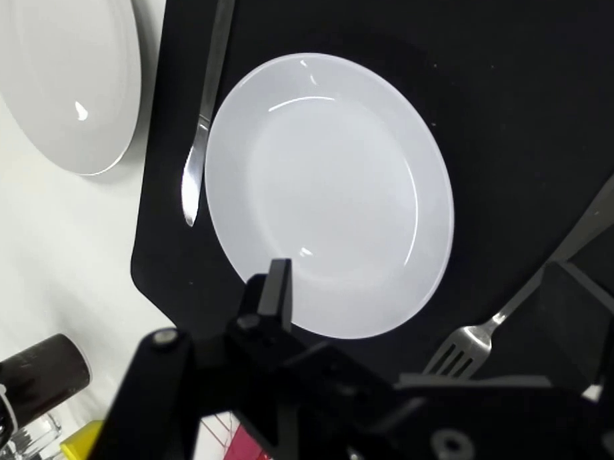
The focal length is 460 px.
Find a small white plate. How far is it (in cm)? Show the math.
Location: (327, 184)
Opposite edges: (223, 102), (437, 285)
Size in pixels = sqrt((437 - 223)^2 + (285 - 102)^2) = 282 px
Physical size: about 18.6 cm
Distance = focal length * physical size / size in pixels = 460 * 18.6 / 282 = 30.3 cm
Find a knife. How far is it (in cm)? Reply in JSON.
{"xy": [194, 167], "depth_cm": 37.6}
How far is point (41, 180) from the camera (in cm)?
53.4
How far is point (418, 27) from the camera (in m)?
0.246
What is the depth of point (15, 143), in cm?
53.9
